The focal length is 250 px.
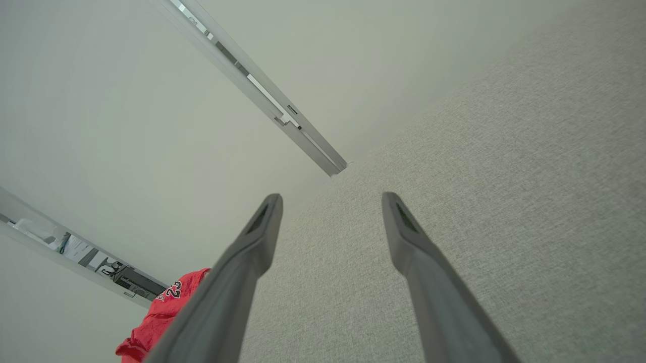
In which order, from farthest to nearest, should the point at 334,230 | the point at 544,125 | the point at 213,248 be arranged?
the point at 213,248
the point at 334,230
the point at 544,125

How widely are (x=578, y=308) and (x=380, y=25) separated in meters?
0.653

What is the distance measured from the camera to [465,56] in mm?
630

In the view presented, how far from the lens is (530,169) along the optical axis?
0.687ft

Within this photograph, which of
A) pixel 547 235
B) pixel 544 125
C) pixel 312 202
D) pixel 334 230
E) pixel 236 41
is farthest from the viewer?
pixel 236 41

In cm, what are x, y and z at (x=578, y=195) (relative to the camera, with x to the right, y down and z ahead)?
(18.3, 1.0, 17.1)

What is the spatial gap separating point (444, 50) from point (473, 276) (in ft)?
2.059

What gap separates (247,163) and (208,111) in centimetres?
19.2

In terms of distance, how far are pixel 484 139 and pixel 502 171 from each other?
57 millimetres

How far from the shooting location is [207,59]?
65.7 cm

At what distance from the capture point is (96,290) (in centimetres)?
80.9

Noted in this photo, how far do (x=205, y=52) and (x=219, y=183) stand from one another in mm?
407

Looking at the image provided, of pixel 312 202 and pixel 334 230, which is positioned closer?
pixel 334 230

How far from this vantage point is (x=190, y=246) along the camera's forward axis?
3.323 feet

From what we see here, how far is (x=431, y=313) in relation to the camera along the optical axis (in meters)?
0.065

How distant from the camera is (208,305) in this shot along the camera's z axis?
6.1 cm

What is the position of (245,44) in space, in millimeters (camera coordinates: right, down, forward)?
(-200, -354, 637)

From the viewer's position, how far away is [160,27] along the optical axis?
0.621 metres

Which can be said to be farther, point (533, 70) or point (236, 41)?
point (236, 41)

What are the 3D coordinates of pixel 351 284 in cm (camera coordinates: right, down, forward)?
(3.0, 10.9, 26.2)

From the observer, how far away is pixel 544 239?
0.170 metres

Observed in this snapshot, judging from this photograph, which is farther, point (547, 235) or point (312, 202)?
point (312, 202)

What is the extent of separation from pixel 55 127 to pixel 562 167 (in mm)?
1215
